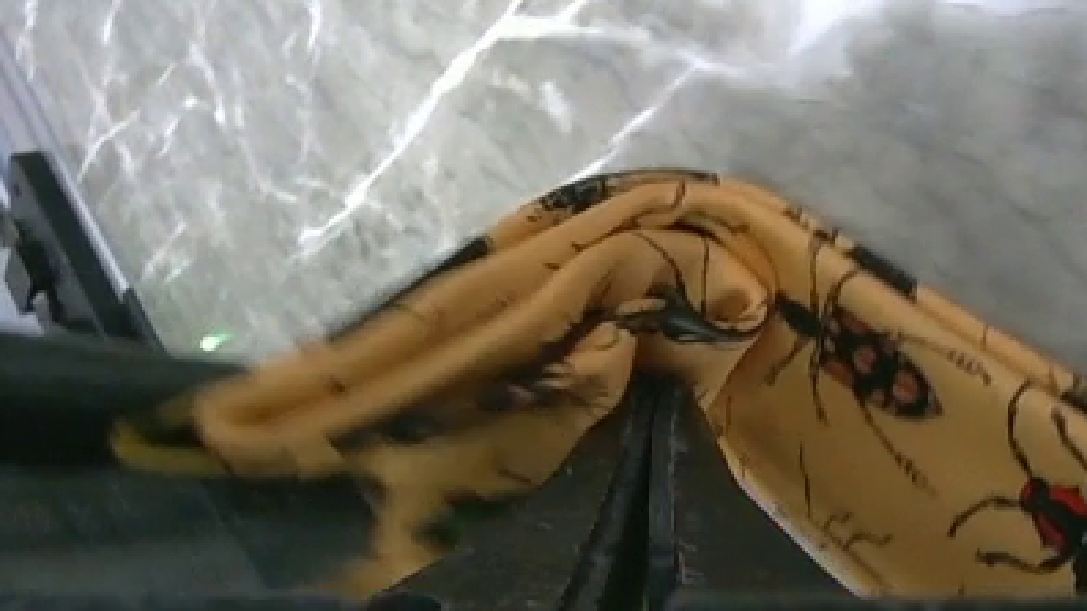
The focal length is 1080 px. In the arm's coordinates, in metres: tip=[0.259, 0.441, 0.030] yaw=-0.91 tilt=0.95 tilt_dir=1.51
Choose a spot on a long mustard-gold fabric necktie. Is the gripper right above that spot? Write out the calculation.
Long mustard-gold fabric necktie: at (937, 458)
Where the gripper would land: (724, 383)
Gap right in the image ≈ 0.041 m
Gap up in the image ≈ 0.006 m (measured in the arm's xy plane; from this camera angle, the point appears below the landing spot)
Image right, in the arm's axes = (cos(yaw), sin(yaw)) = (cos(-0.91), sin(-0.91)) = (0.614, -0.790)
Image up, in the arm's axes = (-sin(yaw), cos(yaw)) = (0.790, 0.614)
Move = gap right × image right + gap up × image up = 0.041 × (0.614, -0.790) + 0.006 × (0.790, 0.614) = (0.030, -0.029) m
Target = tip + move = (0.259, 0.441) + (0.030, -0.029) = (0.289, 0.412) m
Length of the move = √(0.030² + (-0.029)²) = 0.042 m
Lined up (within 0.02 m)? 0.042 ≥ 0.02, so no
